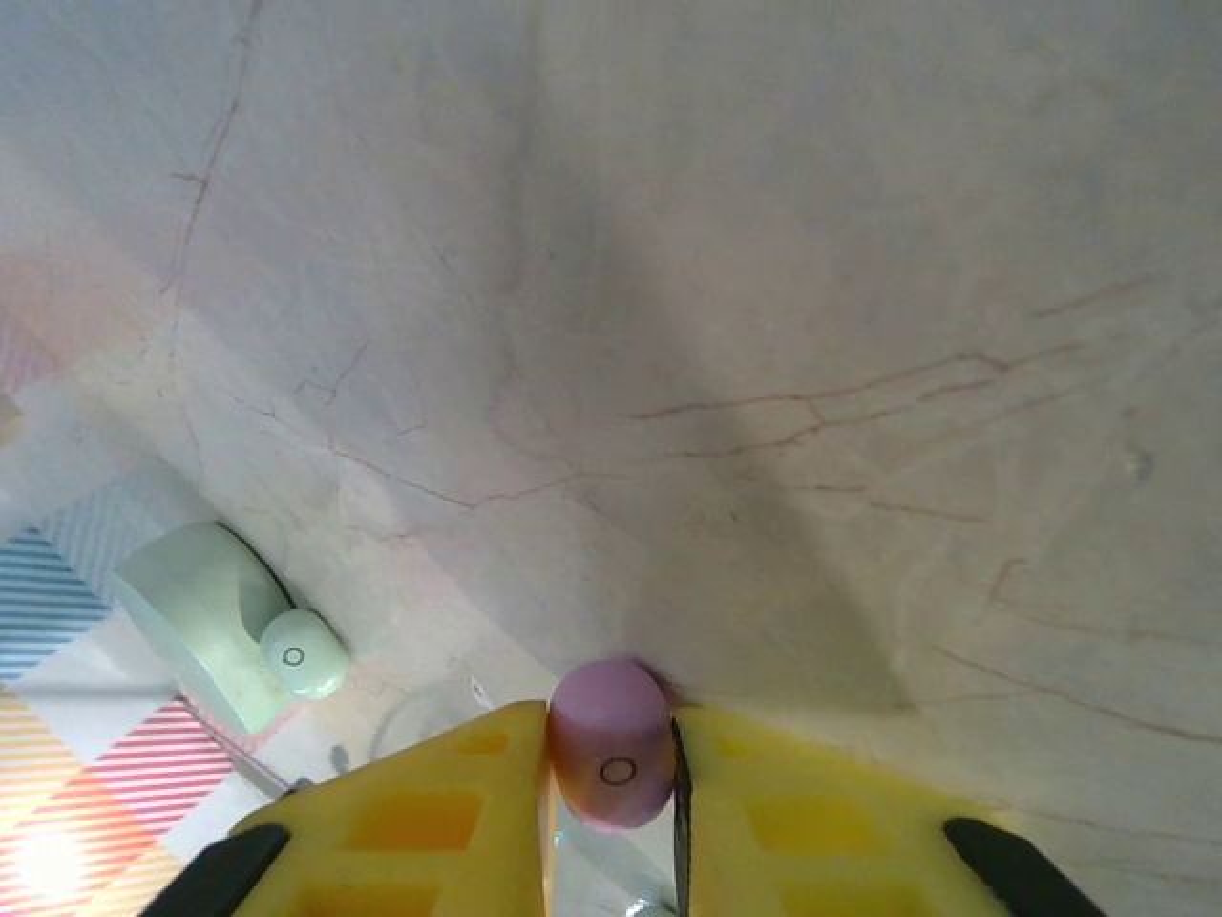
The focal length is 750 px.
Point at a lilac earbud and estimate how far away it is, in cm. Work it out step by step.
Position in the image: (613, 746)
Edges: (611, 660), (611, 828)
Span in pixels = 828 - 660 = 168 px
True span: about 1.9 cm
Distance from the camera = focal length * true span / span in pixels = 750 * 1.9 / 168 = 8.5 cm
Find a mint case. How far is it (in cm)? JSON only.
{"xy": [201, 604], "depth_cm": 16.5}
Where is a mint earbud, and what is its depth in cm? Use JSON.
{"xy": [302, 652], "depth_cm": 16.6}
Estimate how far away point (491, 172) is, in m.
0.06
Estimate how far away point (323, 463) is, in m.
0.12
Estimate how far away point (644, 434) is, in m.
0.07
